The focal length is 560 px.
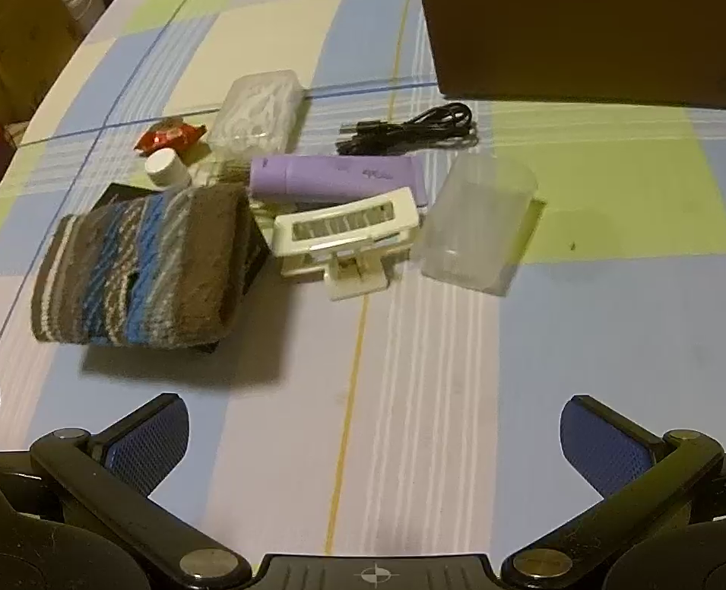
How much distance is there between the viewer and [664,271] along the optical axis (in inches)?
11.33

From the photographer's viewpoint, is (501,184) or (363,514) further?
(501,184)

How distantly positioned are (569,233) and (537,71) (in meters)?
0.127

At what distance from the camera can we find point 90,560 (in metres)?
0.055

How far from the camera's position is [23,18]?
1.091m

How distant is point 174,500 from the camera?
0.283m

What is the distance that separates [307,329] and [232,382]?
5.3 cm

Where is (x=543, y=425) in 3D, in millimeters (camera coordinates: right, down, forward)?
(87, 64, 262)

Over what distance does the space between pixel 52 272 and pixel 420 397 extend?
9.07 inches

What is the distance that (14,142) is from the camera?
107.5 centimetres

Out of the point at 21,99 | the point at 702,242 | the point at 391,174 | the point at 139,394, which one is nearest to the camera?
the point at 702,242

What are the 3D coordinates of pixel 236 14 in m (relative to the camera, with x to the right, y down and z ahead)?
(-0.139, -0.302, 0.552)

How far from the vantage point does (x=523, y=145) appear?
1.190ft

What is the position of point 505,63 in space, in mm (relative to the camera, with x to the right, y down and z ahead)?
(98, -159, 361)

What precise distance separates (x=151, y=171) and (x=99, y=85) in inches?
10.74

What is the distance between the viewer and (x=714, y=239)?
0.289 m

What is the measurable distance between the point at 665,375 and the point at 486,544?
12.2cm

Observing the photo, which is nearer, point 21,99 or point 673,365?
point 673,365

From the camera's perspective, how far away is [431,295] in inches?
12.48

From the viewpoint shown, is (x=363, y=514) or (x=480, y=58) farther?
(x=480, y=58)

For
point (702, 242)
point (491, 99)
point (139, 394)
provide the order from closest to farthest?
point (702, 242) < point (139, 394) < point (491, 99)

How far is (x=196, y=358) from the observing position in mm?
330

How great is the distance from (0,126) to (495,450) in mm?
1260
